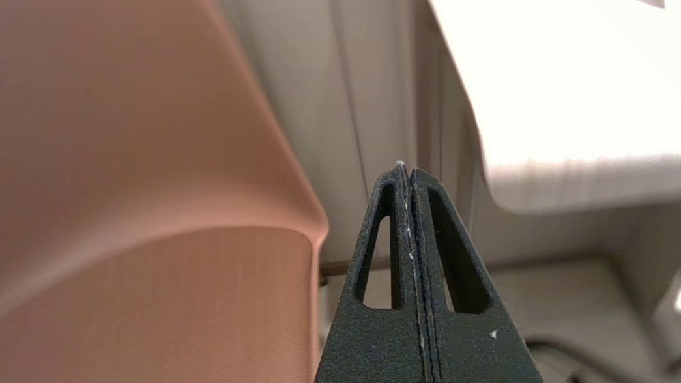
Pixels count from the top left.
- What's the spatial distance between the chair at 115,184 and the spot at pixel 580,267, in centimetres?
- 110.4cm.
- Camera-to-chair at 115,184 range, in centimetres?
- 64.3cm.
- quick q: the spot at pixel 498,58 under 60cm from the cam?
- Yes.
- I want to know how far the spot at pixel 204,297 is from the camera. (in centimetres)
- 58.9cm.
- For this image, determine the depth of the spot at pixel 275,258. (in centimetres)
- 61.4cm.
